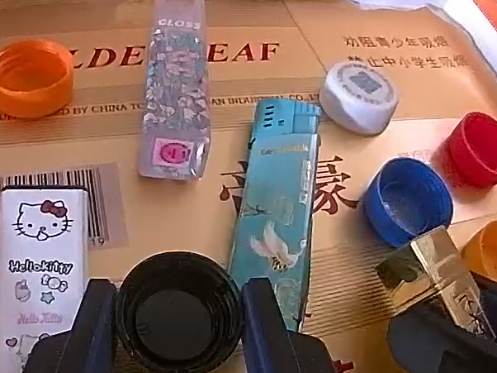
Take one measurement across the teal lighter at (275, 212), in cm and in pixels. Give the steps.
True size ≈ 2.2 cm
Opposite edges: (240, 209), (311, 216)
Size in the image = √((311 - 240)² + (216 - 209)²) = 71 px
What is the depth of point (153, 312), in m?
0.124
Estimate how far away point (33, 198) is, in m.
0.136
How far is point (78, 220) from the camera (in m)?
0.135
